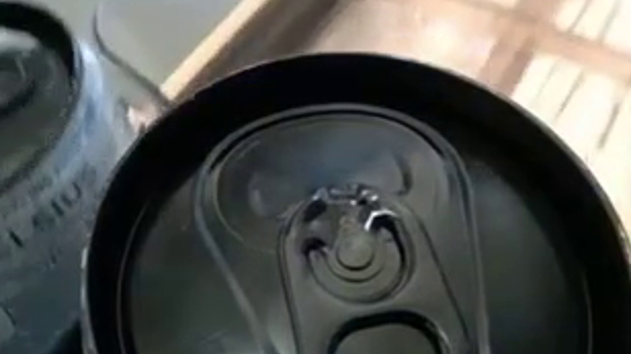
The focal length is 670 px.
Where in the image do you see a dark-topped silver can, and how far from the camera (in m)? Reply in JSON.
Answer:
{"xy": [361, 293], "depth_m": 0.076}

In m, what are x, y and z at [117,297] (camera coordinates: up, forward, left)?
(-0.014, 0.078, 0.024)

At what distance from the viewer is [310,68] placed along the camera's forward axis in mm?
89

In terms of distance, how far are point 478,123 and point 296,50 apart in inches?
9.88

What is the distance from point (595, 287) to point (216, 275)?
0.044 metres

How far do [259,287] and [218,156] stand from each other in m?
0.018

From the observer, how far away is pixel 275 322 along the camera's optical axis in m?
0.075

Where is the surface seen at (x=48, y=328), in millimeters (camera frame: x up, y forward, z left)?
(-16, 69, 28)

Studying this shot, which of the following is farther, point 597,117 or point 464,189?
point 597,117

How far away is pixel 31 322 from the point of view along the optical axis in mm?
70

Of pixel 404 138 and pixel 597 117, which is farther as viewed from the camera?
pixel 597 117

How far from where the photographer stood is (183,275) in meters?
0.078

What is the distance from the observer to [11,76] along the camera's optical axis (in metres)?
0.116

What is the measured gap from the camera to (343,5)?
34.5cm

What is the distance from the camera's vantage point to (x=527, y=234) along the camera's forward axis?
83 millimetres

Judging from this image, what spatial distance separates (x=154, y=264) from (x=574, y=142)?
0.248m

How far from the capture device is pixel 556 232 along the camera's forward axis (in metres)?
0.083

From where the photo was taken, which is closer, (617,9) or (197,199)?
(197,199)
